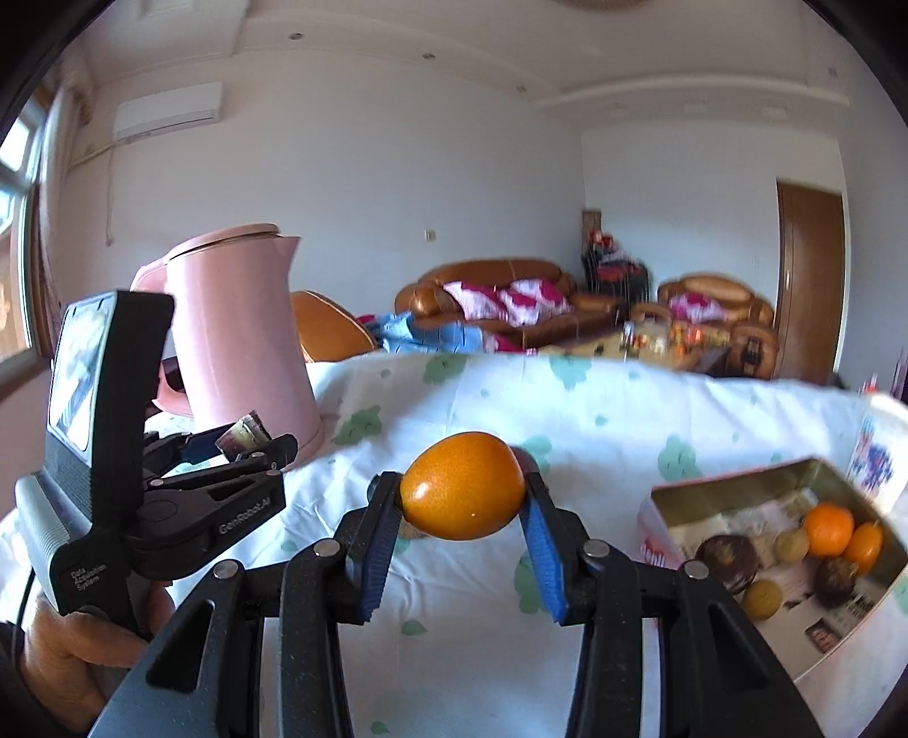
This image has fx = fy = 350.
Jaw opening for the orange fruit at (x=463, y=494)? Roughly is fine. 4cm
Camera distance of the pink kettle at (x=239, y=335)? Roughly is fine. 26cm
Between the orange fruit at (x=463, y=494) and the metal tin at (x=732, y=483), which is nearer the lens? the orange fruit
